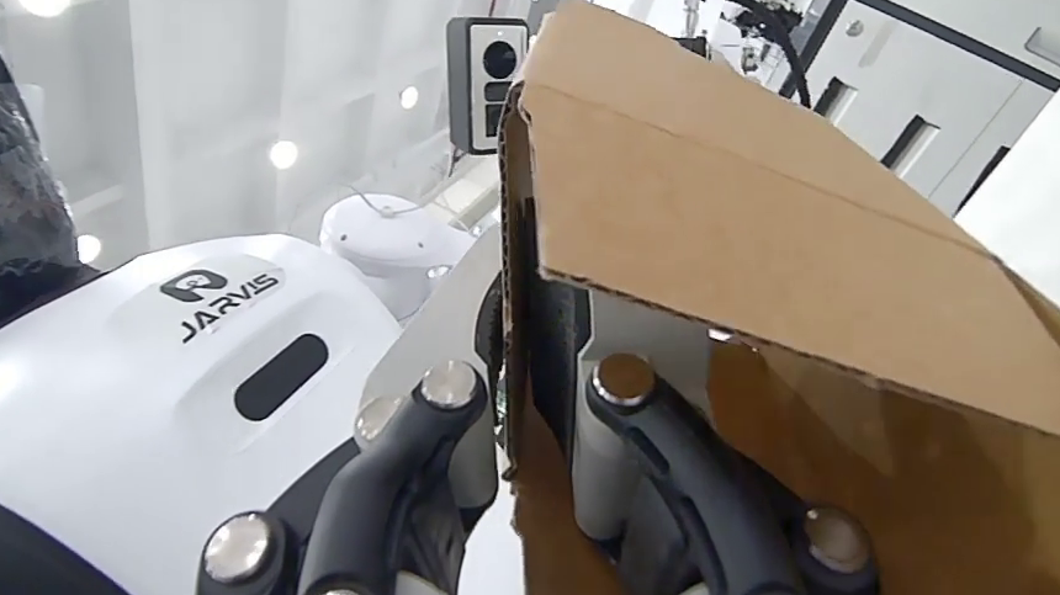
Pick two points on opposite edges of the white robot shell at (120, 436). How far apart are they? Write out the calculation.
Real size: about 18.7 cm
Edges: (68, 547), (215, 240)
Size in pixels = sqrt((215 - 68)^2 + (547 - 240)^2) = 340 px
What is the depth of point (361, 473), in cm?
7.5
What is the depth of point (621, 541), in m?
0.091
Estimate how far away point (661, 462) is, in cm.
7.8
